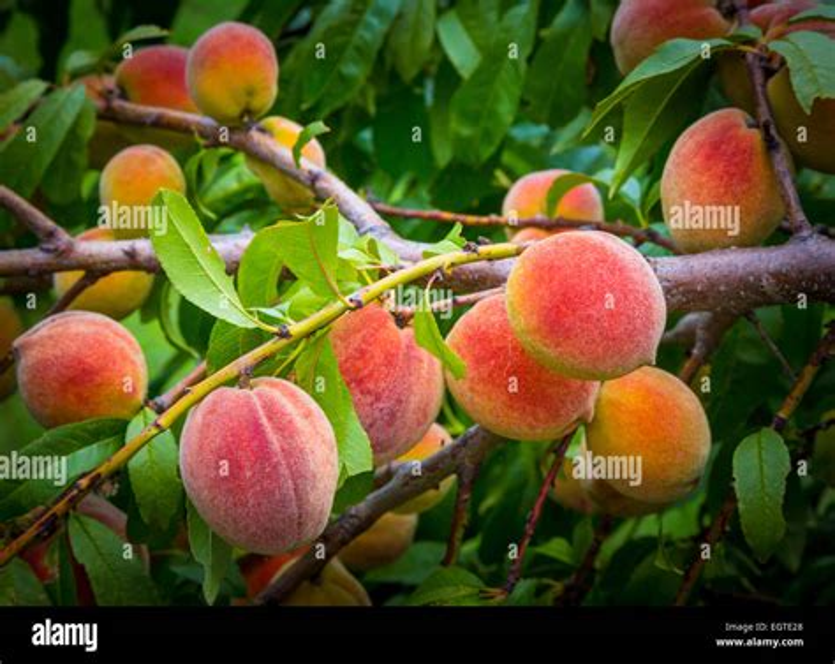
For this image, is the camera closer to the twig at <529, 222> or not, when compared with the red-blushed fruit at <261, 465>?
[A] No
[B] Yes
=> [A] No
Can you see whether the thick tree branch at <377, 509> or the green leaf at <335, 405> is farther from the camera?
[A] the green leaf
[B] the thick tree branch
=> [B] the thick tree branch
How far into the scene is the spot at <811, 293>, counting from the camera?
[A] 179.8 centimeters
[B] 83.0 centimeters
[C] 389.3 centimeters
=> [B] 83.0 centimeters
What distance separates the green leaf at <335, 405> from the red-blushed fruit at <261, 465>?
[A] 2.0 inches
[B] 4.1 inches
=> [A] 2.0 inches
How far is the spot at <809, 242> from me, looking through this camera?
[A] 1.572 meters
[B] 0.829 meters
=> [B] 0.829 meters
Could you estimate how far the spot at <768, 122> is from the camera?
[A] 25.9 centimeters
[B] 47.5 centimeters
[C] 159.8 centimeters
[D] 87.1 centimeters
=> [D] 87.1 centimeters
